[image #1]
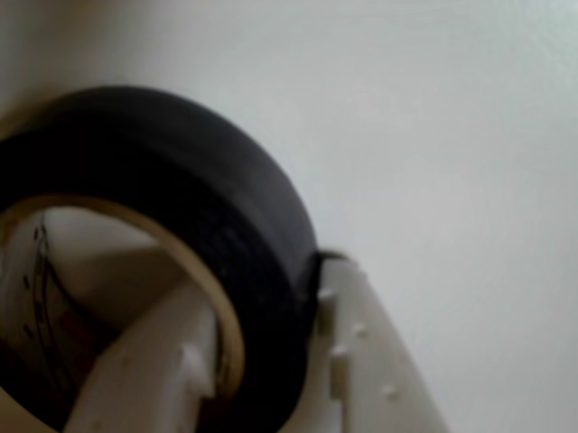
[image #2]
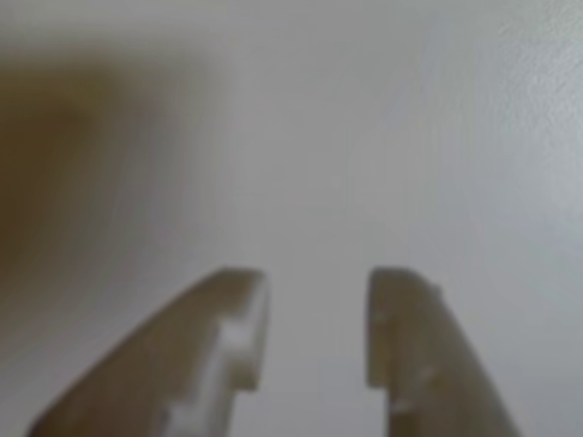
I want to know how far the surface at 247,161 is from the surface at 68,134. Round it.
0.08 meters

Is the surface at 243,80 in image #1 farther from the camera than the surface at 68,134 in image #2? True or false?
false

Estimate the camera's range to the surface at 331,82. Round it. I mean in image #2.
0.15 meters

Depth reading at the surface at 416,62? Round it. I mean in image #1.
0.08 meters

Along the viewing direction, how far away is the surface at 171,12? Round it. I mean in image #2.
0.14 meters

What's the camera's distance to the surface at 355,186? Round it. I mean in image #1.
0.09 meters

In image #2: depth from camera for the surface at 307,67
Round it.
0.15 meters

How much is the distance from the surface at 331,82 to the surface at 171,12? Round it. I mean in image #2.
0.07 meters

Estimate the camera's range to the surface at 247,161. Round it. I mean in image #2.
0.16 meters

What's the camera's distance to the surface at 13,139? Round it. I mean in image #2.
0.15 meters

